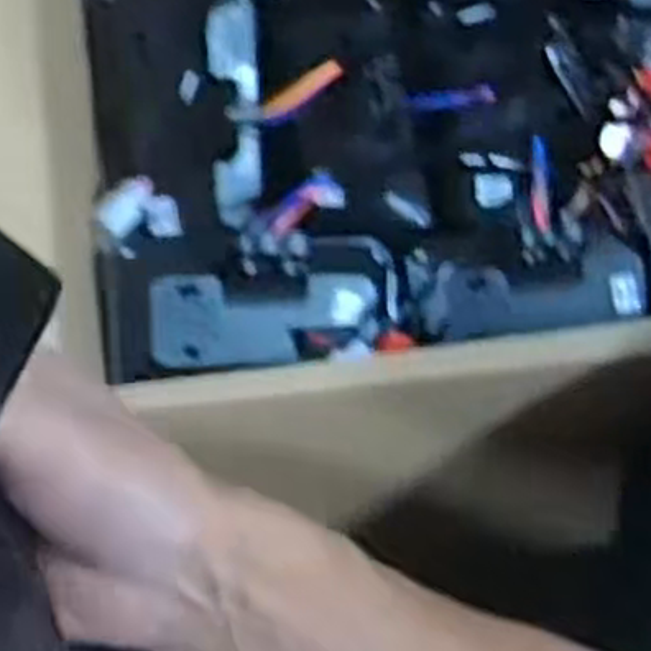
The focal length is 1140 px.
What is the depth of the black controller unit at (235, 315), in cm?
62.3
